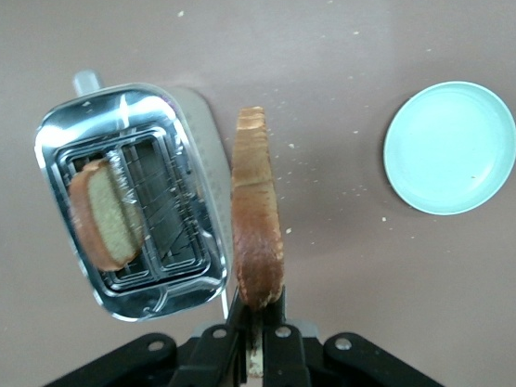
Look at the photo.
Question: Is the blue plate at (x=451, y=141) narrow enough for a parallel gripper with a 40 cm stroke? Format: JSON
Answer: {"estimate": true}

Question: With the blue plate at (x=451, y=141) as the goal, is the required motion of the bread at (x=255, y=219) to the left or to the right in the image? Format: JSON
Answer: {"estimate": "right"}

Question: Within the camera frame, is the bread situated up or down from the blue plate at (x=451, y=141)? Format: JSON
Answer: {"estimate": "down"}

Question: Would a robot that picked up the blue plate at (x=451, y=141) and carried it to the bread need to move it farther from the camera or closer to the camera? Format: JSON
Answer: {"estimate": "closer"}

